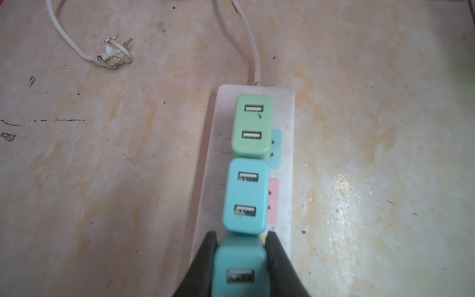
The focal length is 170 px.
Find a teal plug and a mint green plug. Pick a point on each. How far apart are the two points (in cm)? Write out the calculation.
Teal plug: at (245, 195), depth ≈ 9.7 cm
Mint green plug: at (253, 123), depth ≈ 10.7 cm
Difference across the image ≈ 4.1 cm
Depth difference = 10.7 − 9.7 = 1.0 cm
Straight-line distance = √(difference across the image² + depth difference²) = √(4.1² + 1.0²) = 4.2 cm
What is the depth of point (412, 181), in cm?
16.1
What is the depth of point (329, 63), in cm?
20.3
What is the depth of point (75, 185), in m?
0.186
